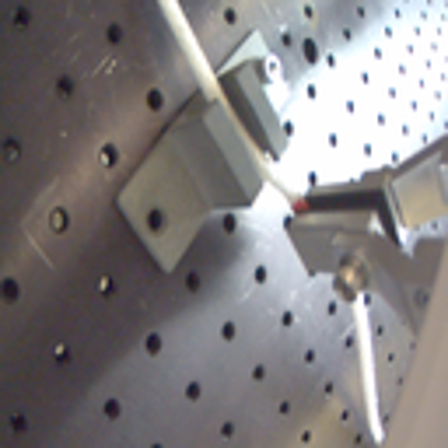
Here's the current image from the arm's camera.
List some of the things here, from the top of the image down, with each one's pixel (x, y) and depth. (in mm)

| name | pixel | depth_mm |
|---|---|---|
| gray metal bracket | [250, 78] | 124 |
| metal clamp block | [201, 166] | 131 |

